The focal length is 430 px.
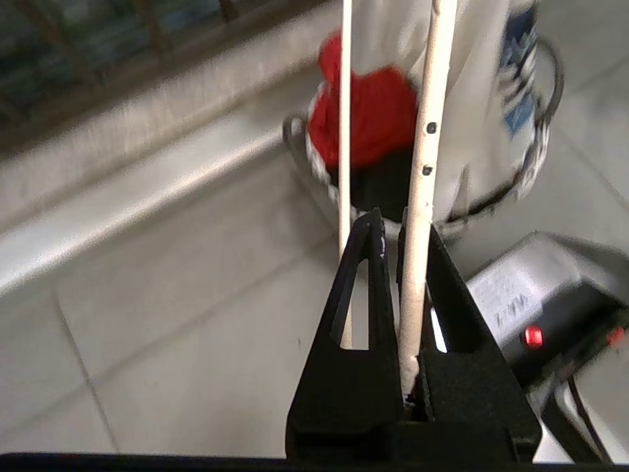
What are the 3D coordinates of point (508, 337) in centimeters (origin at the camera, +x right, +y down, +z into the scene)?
(29.6, 15.5, 62.7)

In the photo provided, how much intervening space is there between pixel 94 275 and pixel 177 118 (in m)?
0.442

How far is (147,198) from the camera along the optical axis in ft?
3.108

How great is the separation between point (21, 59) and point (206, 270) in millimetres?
492

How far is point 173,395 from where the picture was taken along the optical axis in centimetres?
90.6

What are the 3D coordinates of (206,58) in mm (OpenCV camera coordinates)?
(-193, -322, 796)

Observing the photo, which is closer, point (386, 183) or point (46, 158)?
point (386, 183)

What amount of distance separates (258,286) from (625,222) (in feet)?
2.778

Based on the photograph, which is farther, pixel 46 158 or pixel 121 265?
pixel 121 265

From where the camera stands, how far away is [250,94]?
797 mm

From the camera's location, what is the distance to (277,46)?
80.9 centimetres

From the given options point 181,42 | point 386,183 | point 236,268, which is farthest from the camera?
point 236,268

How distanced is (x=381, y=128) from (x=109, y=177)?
1.608 feet

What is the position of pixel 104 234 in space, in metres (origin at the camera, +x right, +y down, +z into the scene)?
(-0.447, -0.003, 0.956)

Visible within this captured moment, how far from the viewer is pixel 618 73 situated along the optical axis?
103.4 centimetres

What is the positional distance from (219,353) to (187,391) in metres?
0.096

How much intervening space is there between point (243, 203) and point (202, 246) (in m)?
0.135

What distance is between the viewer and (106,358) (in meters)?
0.942

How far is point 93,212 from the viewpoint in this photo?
2.941 feet

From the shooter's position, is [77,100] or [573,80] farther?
[573,80]

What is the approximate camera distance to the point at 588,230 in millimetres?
917

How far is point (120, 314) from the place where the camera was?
96.6 cm

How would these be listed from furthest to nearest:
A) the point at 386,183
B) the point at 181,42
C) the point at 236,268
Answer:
the point at 236,268
the point at 181,42
the point at 386,183
